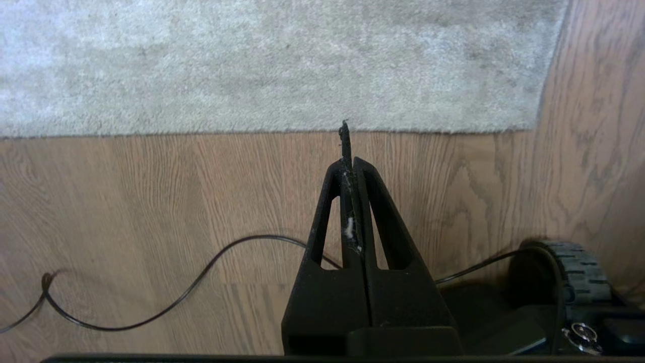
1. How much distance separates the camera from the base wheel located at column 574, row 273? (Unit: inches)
16.7 inches
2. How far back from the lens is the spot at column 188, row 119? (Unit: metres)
0.456 metres
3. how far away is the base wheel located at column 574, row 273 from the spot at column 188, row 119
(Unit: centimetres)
55.6 centimetres
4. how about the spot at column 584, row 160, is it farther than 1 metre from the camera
No
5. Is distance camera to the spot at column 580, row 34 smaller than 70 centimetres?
Yes
